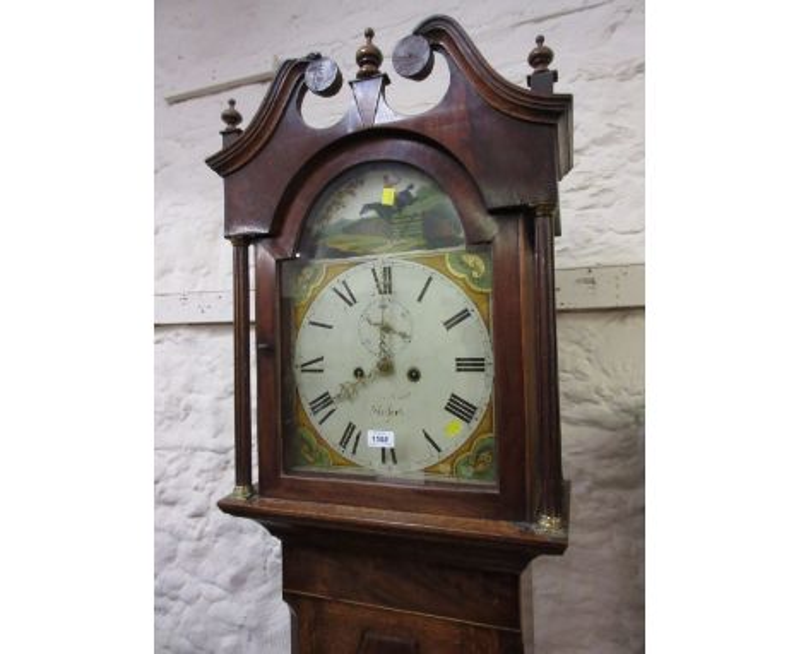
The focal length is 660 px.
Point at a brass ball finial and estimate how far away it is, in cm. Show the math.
Pixel: (368, 57)
Edge pixels: (365, 77), (370, 28)
Span in the image = √((370 − 365)² + (77 − 28)²) = 49 px
True span ≈ 7.5 cm
Distance from the camera = focal length × true span / span in the image = 660 × 7.5 / 49 = 101.0 cm
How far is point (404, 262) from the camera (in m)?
0.988
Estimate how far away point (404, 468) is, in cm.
98.2
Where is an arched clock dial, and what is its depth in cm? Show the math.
Pixel: (394, 365)
Edge pixels: (375, 259), (411, 471)
Span in the image = √((411 − 375)² + (471 − 259)²) = 215 px
True span ≈ 32.2 cm
Distance from the camera = focal length × true span / span in the image = 660 × 32.2 / 215 = 98.8 cm
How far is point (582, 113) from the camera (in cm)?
133.1
